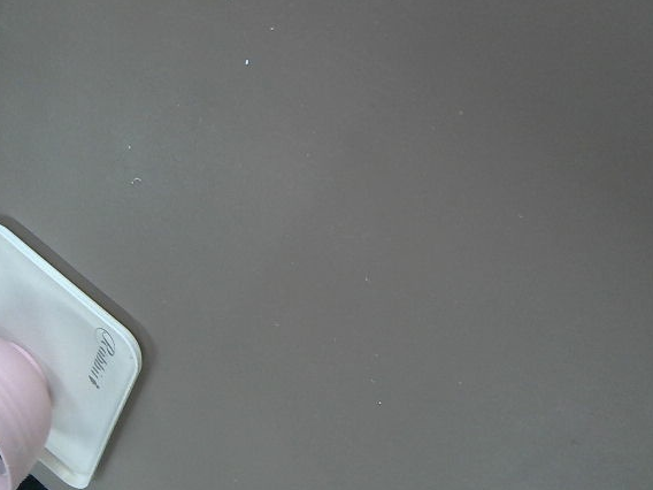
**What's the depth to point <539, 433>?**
36.6 centimetres.

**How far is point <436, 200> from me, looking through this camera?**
33.0 centimetres.

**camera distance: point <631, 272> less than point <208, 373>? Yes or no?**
Yes.

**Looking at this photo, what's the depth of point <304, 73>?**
33.3 centimetres.

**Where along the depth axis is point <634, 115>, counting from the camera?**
26.7 centimetres.

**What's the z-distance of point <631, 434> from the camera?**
33.8 centimetres.

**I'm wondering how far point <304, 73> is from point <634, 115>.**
18.7 centimetres.

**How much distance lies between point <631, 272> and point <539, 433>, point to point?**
13.5 centimetres.

